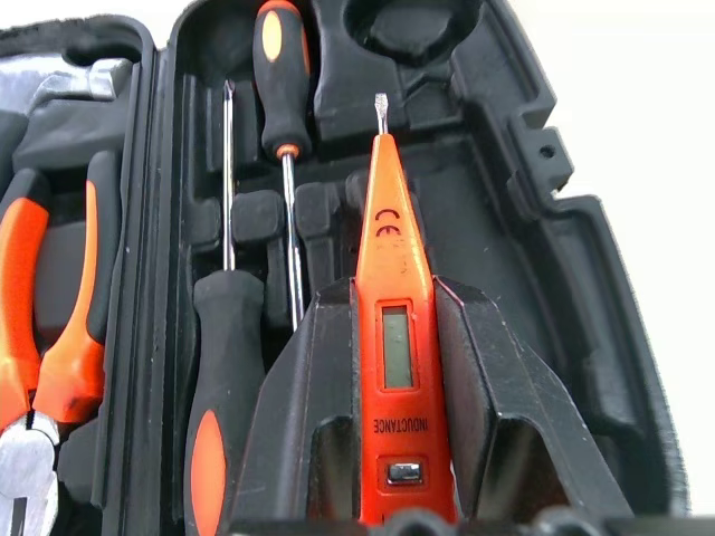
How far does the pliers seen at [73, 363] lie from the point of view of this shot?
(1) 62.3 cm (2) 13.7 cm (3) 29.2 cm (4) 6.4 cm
2
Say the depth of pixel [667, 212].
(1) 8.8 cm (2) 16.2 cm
2
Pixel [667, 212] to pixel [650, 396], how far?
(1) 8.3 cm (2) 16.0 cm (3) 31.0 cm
1
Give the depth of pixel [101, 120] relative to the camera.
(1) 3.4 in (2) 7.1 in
2
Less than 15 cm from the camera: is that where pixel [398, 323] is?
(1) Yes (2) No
1
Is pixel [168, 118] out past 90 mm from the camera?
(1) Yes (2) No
1
